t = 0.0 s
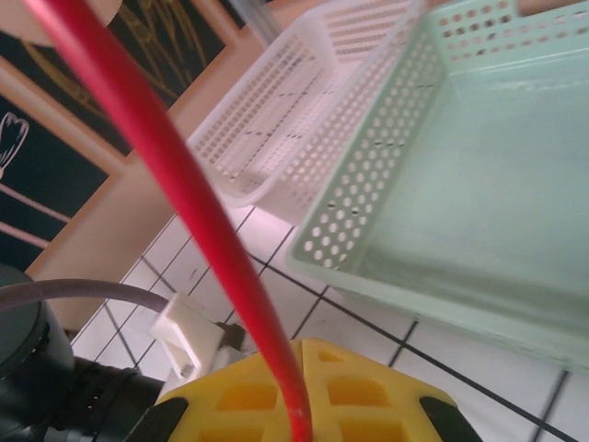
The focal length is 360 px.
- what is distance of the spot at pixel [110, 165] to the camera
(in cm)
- The depth is 66.1 cm.
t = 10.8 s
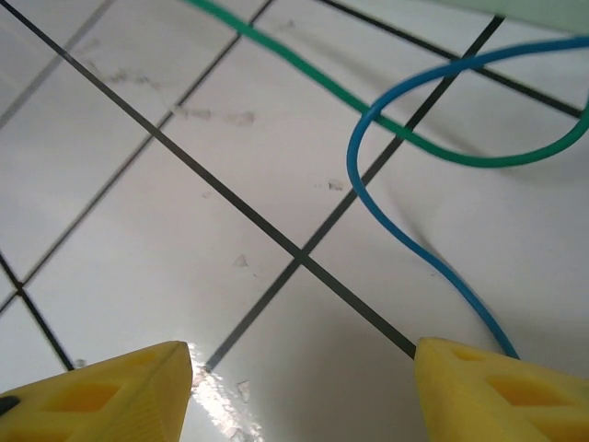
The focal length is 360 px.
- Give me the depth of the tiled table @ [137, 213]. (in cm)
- Looks like 16.7 cm.
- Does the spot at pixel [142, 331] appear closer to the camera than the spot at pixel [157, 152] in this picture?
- yep
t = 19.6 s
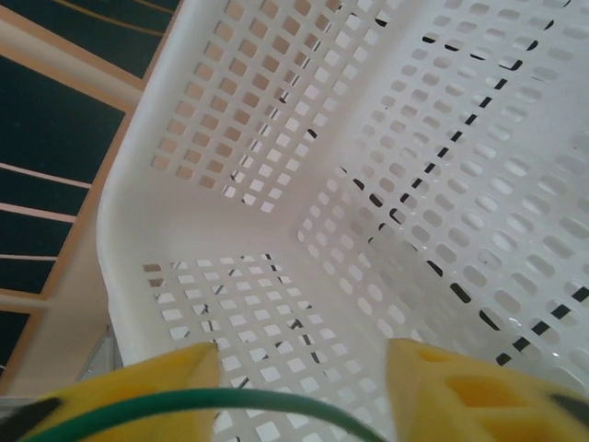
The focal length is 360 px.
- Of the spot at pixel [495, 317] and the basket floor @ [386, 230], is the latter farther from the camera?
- yep
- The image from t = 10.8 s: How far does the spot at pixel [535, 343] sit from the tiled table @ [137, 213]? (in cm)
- About 16.2 cm, straight-line.
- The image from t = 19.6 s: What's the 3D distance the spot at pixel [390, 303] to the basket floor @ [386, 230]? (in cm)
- About 4.3 cm apart.
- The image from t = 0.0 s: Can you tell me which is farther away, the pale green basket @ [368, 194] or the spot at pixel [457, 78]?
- The spot at pixel [457, 78] is more distant.
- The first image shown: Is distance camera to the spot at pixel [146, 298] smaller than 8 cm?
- nope
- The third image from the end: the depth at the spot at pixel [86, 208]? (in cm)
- It's about 65.4 cm away.
